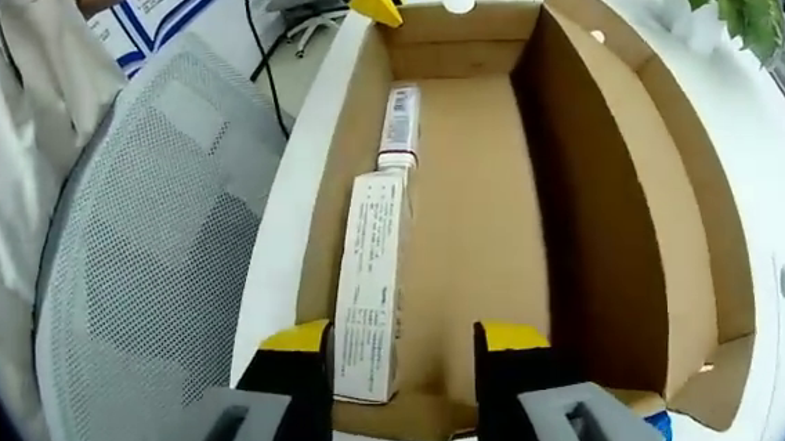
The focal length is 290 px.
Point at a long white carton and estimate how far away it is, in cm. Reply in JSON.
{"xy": [369, 285], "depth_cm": 12.9}
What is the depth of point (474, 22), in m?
0.22
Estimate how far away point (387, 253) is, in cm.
13.6
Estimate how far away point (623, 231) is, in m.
0.12
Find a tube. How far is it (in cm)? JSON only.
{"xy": [400, 122], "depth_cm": 22.3}
